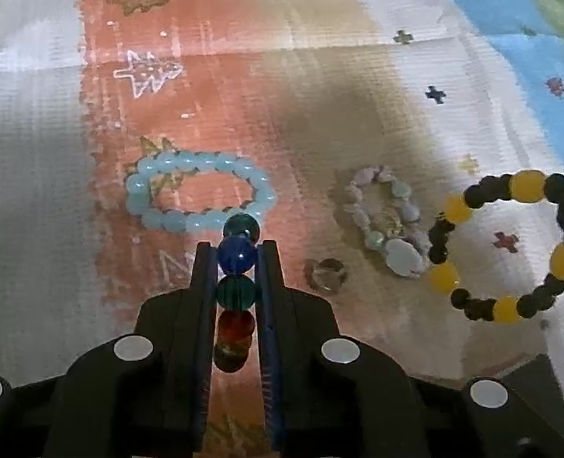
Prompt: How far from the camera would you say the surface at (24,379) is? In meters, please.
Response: 0.193 meters.

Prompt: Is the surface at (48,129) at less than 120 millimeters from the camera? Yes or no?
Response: No.

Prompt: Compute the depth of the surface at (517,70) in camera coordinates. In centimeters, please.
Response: 35.0 centimeters.

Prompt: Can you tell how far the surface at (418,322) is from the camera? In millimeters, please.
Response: 250 millimeters.

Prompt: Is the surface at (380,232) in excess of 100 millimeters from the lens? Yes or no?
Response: Yes.

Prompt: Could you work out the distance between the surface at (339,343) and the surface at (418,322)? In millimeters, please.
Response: 180 millimeters.

